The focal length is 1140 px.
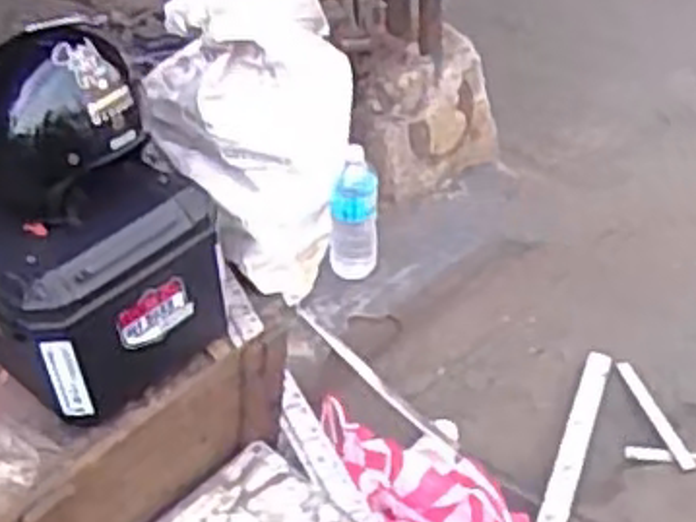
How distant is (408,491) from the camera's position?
5.455 feet

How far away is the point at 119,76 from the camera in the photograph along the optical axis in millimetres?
1476

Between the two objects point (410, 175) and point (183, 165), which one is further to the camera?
point (410, 175)

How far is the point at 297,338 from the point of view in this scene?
180.6cm

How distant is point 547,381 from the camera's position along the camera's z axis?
193.8 centimetres

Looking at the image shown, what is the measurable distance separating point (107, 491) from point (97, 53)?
1.814ft

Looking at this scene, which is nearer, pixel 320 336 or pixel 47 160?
pixel 47 160

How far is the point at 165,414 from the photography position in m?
1.46

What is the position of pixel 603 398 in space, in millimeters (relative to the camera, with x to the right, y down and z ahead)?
(409, 220, 1818)

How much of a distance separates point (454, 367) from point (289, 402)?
1.169 feet

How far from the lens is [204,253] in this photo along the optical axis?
162.0 centimetres

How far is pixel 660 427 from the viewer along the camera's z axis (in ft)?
5.74

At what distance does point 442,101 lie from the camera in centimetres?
200.3

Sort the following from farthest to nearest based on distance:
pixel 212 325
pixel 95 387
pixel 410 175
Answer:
pixel 410 175 > pixel 212 325 > pixel 95 387

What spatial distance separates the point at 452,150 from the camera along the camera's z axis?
2049 millimetres

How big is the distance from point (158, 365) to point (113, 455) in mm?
302

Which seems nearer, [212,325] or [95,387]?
[95,387]

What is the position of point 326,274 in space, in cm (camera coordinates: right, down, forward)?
(-3.7, 2.3, 196.4)

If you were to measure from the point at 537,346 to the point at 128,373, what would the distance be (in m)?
0.72

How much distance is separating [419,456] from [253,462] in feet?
0.87

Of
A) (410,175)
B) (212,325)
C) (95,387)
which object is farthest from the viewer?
(410,175)

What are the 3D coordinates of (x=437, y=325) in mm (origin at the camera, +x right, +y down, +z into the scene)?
(154, 110, 1963)

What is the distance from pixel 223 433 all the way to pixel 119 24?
3.427ft
